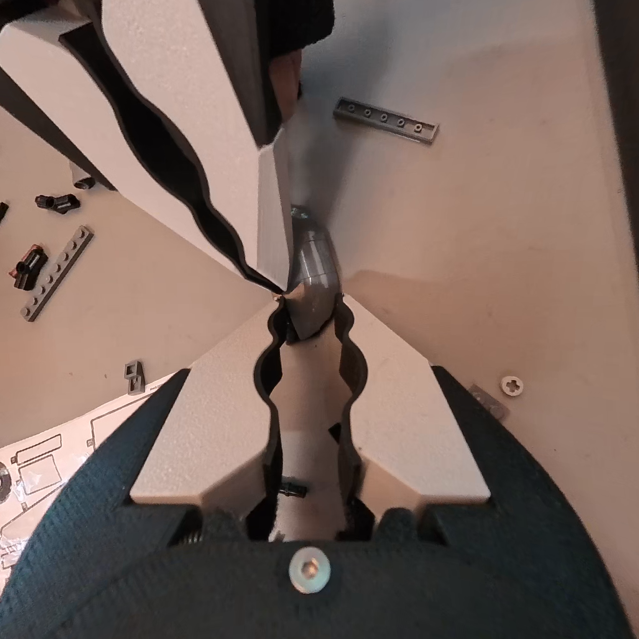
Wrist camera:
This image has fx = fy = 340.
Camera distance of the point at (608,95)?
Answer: Around 0.14 m
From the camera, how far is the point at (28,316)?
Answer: Around 0.19 m
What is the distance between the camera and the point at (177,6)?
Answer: Around 0.07 m
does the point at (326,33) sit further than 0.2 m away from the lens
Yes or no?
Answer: No
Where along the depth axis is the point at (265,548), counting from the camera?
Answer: Around 0.05 m
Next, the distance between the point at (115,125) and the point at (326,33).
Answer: Around 0.06 m
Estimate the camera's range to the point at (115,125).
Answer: Around 0.09 m
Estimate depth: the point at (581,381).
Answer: Around 0.13 m
